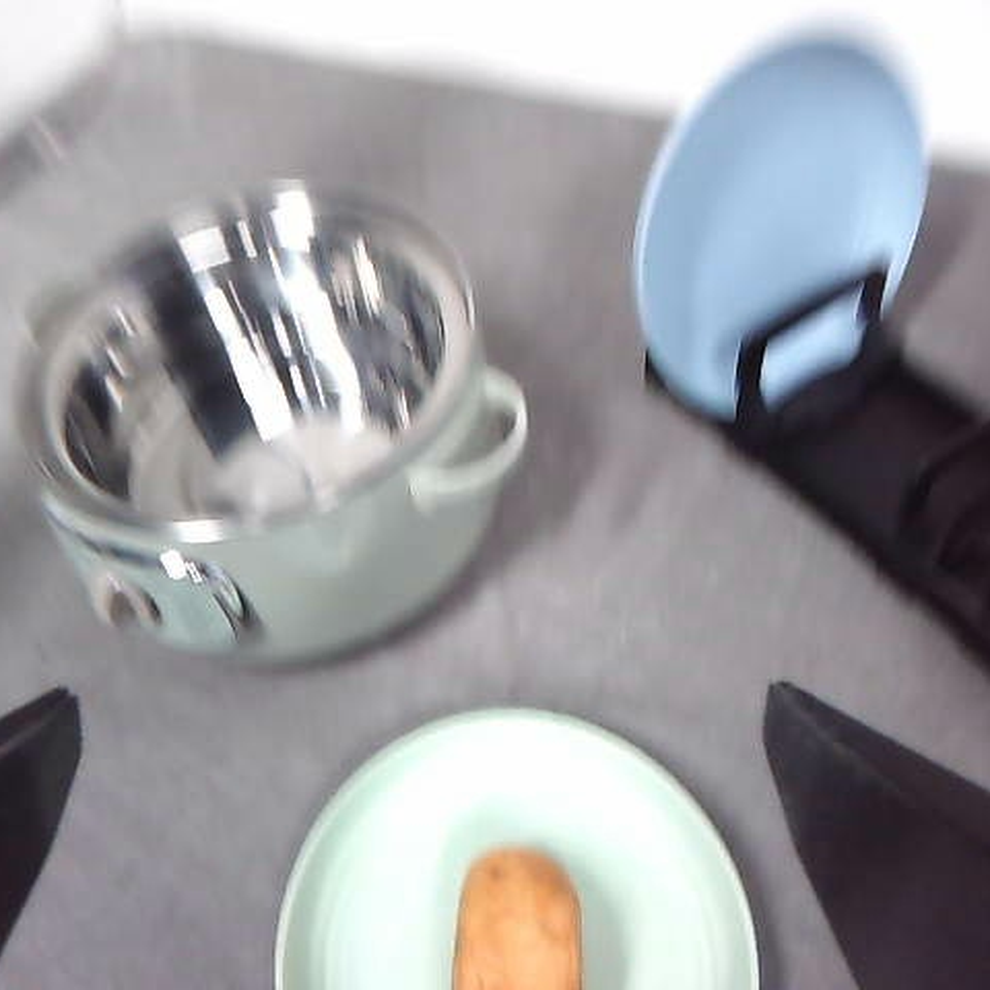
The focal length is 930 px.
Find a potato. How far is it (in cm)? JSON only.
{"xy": [518, 916], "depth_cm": 37.5}
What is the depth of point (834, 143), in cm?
52.3
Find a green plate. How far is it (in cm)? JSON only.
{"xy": [366, 889], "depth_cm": 42.7}
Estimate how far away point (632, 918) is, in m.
0.41
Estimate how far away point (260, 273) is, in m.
0.55
